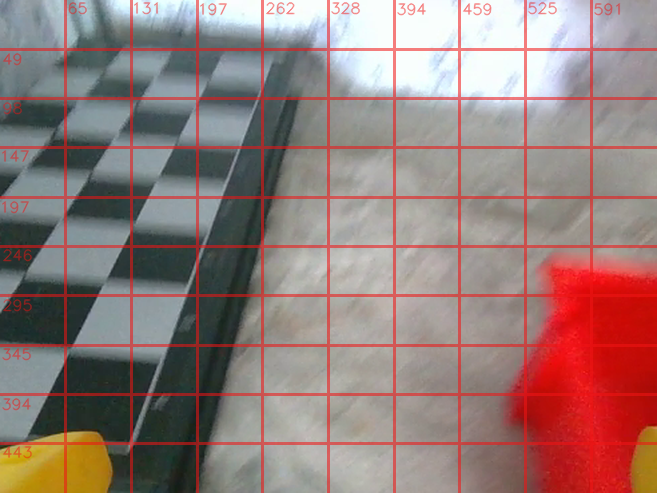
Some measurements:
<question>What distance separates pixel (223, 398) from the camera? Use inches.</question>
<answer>10.2</answer>
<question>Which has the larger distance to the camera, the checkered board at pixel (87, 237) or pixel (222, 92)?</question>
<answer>pixel (222, 92)</answer>
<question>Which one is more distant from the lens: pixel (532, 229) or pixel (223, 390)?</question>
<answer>pixel (532, 229)</answer>
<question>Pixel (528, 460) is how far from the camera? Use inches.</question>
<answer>9.3</answer>
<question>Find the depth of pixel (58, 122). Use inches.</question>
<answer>14.0</answer>
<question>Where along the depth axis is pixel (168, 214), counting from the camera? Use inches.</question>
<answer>11.5</answer>
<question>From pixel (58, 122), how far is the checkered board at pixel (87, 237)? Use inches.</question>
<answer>4.7</answer>
